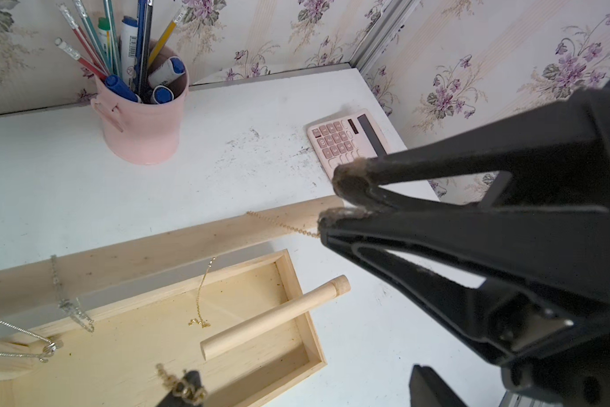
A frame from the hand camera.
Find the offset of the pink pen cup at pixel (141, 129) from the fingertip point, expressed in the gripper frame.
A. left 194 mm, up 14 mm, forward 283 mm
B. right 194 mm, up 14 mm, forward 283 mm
A.
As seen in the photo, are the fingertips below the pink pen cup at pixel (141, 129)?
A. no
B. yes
B.
